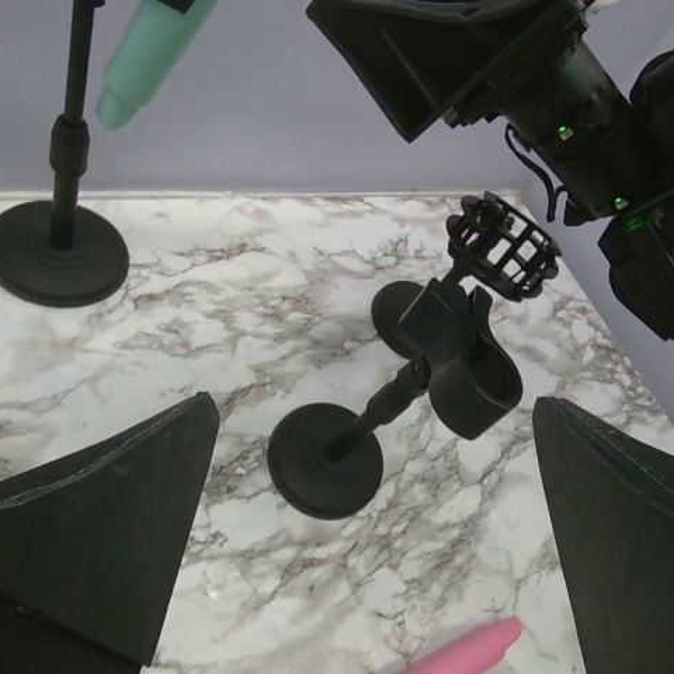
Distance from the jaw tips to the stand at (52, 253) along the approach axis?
27.6cm

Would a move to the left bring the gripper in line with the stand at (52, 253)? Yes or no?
yes

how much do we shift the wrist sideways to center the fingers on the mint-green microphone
left by 12.9cm

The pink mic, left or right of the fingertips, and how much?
right by 7.2cm

